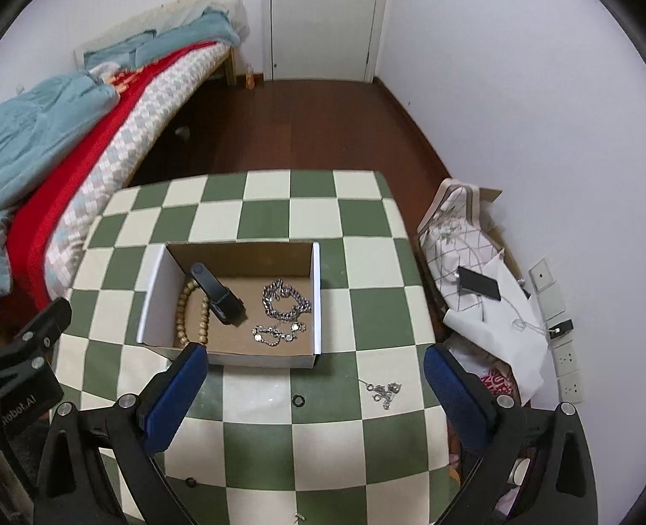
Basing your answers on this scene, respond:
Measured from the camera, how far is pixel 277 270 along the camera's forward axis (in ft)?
1.021

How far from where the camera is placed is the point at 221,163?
1112 millimetres

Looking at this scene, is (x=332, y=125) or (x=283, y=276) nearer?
(x=283, y=276)

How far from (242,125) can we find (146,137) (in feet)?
2.847

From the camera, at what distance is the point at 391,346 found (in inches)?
11.33

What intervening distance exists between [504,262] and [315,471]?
80.2 cm

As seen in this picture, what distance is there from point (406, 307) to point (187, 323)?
10.73 inches

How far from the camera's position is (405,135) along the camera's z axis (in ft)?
4.513

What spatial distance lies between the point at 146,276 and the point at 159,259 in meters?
0.098

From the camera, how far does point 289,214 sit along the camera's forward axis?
0.382 m

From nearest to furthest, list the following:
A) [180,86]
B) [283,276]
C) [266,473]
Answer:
[266,473] → [283,276] → [180,86]

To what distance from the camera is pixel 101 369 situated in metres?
0.229

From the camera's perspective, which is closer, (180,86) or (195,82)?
(180,86)

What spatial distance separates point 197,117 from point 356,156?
3.555 feet

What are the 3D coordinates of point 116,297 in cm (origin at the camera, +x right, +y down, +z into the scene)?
(-29.7, 4.8, 28.6)

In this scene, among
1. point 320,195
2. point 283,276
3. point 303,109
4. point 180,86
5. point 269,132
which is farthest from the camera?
point 303,109

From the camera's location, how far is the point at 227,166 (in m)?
1.097

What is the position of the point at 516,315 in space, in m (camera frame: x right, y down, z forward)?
(0.525, 0.138, 0.551)

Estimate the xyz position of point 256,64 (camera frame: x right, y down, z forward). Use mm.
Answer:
(-519, -1608, 1607)

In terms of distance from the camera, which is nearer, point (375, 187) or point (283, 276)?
point (283, 276)

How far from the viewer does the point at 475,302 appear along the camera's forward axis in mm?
593

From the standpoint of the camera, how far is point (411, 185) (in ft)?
3.677

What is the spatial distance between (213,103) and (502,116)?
1763mm
